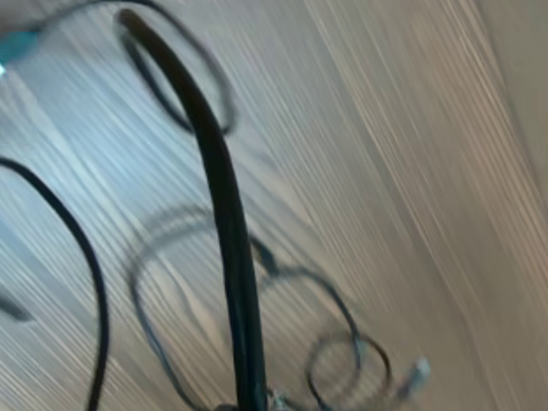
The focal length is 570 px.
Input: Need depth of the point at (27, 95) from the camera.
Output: The camera is 38 centimeters from the point at (27, 95).
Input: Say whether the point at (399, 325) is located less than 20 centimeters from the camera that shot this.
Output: no
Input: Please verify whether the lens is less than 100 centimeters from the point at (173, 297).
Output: yes
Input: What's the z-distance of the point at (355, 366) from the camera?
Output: Approximately 58 centimeters.
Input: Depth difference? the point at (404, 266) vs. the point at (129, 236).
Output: Depth difference is 15 centimeters.
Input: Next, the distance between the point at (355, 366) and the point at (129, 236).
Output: Around 28 centimeters.
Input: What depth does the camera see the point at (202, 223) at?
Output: 46 centimeters, roughly.
